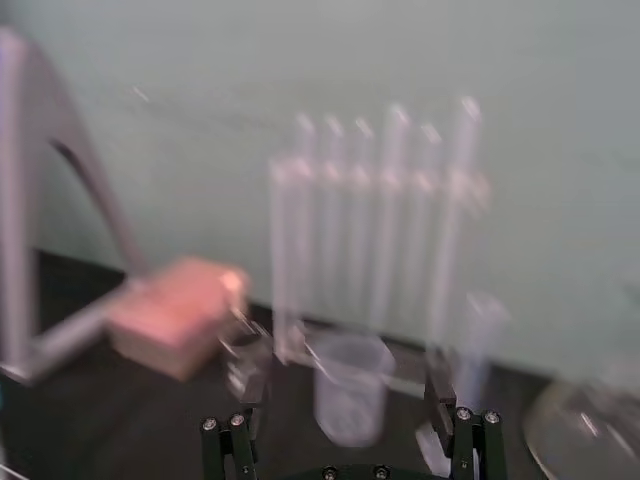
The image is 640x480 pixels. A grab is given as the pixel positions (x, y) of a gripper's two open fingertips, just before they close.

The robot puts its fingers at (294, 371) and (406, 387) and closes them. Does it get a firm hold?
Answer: Yes

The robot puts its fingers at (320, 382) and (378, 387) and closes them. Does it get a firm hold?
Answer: No

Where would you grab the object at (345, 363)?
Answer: [[296, 378], [402, 389]]

